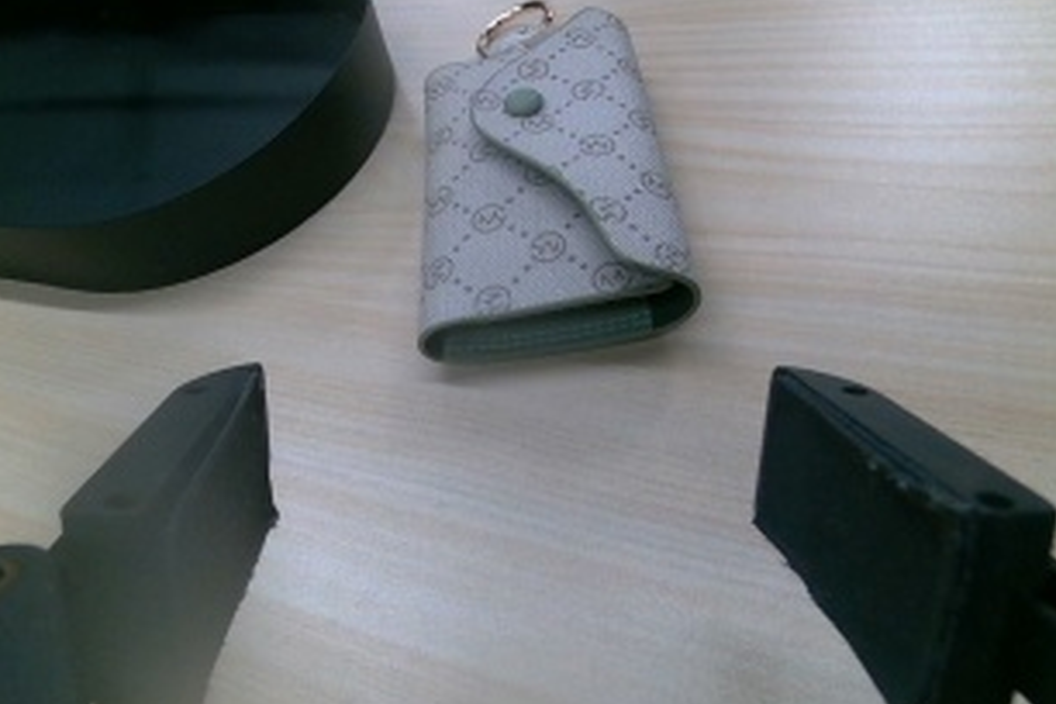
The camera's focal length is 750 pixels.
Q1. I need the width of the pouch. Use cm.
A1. 6.3

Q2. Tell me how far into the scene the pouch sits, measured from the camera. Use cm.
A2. 18.4

